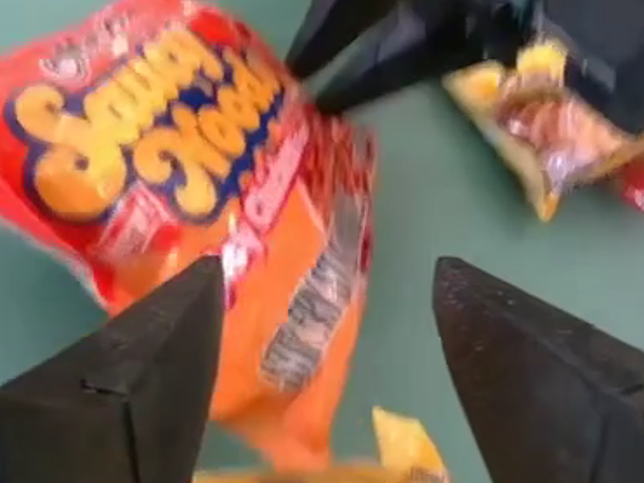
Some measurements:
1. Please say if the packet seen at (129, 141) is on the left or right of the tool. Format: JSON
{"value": "left"}
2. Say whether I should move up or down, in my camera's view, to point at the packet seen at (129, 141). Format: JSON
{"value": "up"}
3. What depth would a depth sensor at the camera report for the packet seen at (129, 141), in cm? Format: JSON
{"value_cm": 11.9}
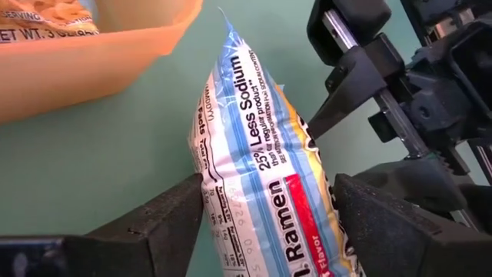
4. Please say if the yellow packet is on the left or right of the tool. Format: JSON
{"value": "left"}
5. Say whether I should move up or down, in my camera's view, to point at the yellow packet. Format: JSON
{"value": "up"}
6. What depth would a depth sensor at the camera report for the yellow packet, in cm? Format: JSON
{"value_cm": 8.4}
